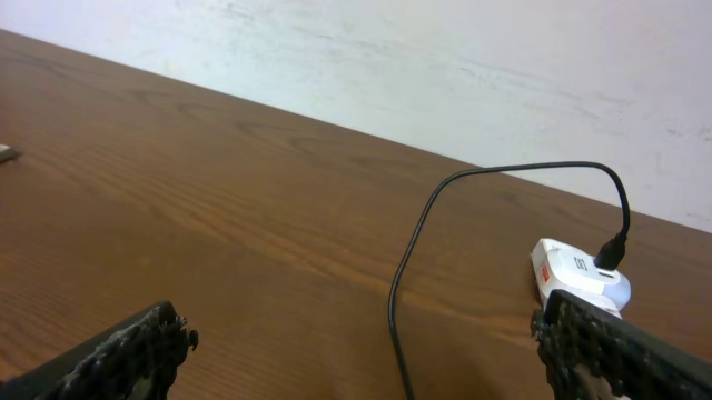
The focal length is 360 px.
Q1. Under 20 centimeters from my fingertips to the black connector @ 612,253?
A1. no

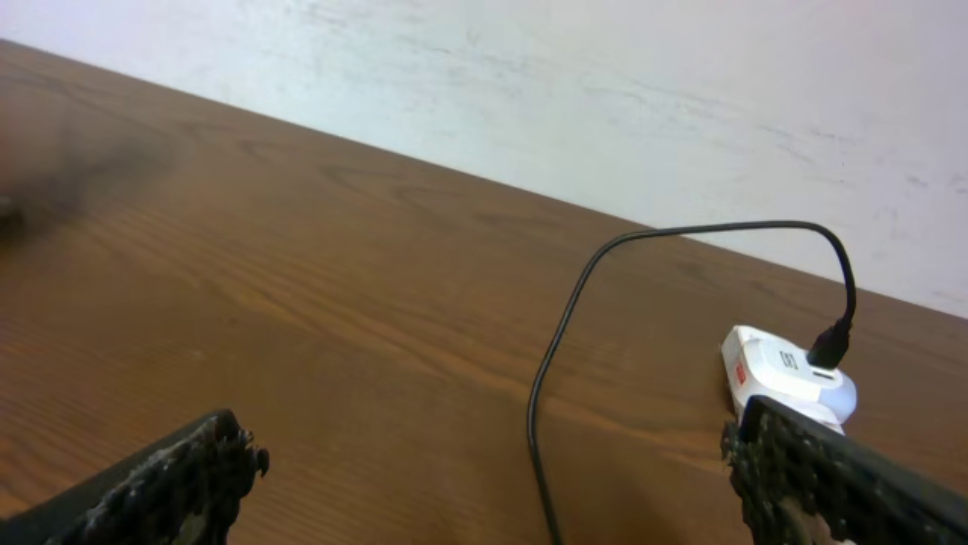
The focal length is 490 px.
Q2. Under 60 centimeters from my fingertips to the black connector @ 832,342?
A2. yes

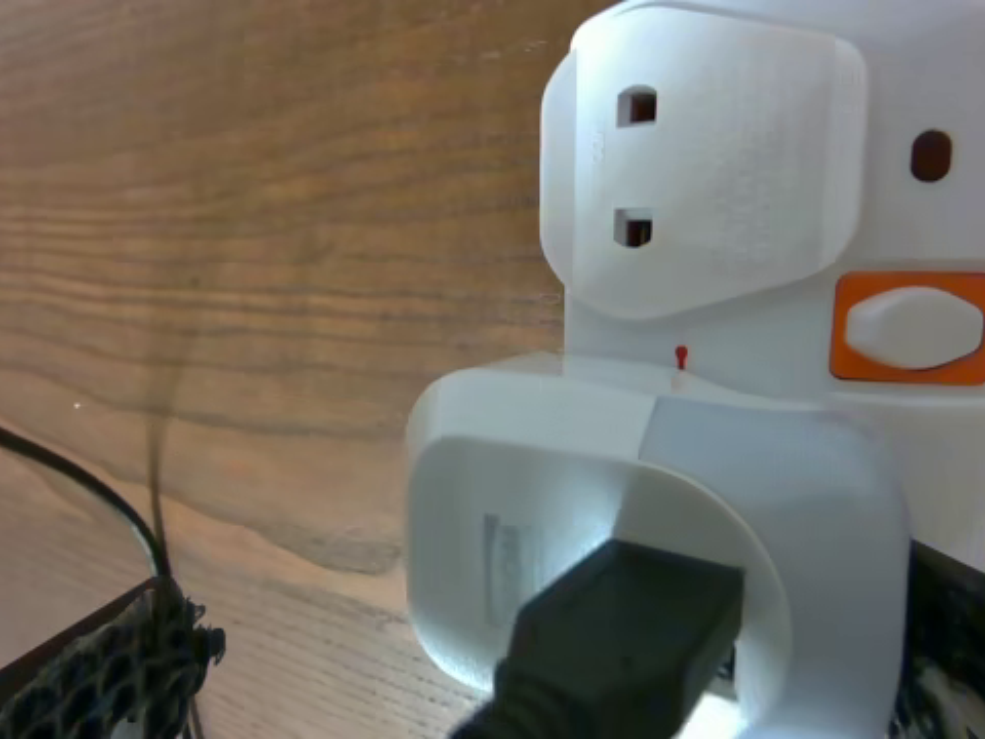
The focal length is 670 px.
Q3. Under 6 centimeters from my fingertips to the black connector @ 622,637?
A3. yes

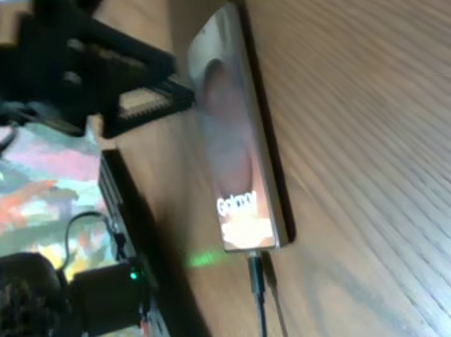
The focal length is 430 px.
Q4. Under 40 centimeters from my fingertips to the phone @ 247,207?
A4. yes

